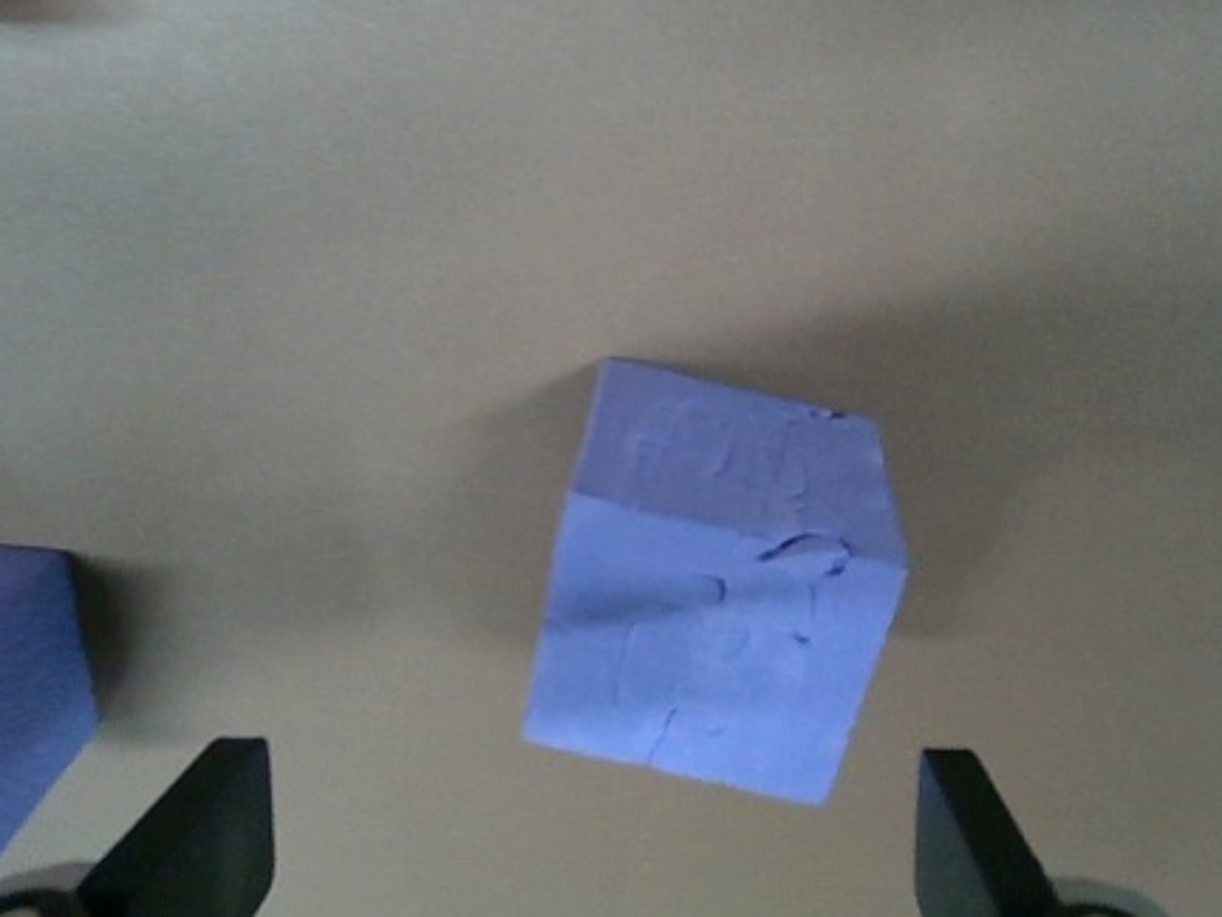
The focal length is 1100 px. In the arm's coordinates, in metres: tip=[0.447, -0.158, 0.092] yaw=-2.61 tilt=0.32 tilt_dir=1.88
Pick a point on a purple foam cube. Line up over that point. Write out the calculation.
Purple foam cube: pixel (719, 581)
Where the gripper would land: (623, 642)
Gap right in the picture ≈ 0.018 m
Gap up in the picture ≈ 0.014 m
Picture right, in the arm's axes = (cos(yaw), sin(yaw)) = (cos(-2.61), sin(-2.61)) = (-0.862, -0.507)
Picture up, in the arm's axes = (-sin(yaw), cos(yaw)) = (0.507, -0.862)
Move = gap right × picture right + gap up × picture up = 0.018 × (-0.862, -0.507) + 0.014 × (0.507, -0.862) = (-0.008, -0.021) m
New position = tip + move = (0.447, -0.158) + (-0.008, -0.021) = (0.439, -0.179) m
Distance to move = √((-0.008)² + (-0.021)²) = 0.022 m
Lined up before the move (within 0.02 m)? 0.022 ≥ 0.02, so no
